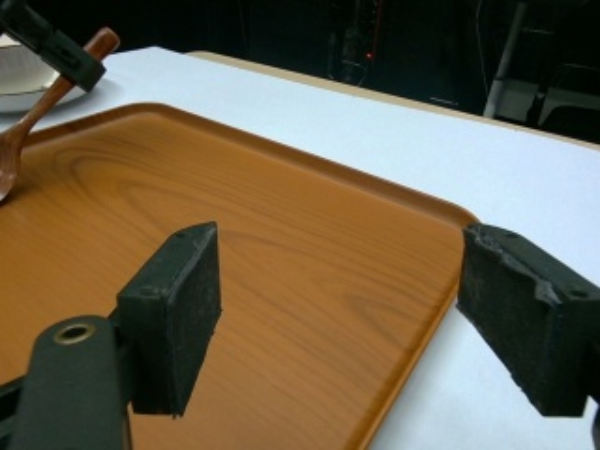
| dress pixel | can't see any dress |
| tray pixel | [284, 235] |
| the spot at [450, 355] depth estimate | 198 mm |
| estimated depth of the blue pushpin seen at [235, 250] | not in frame |
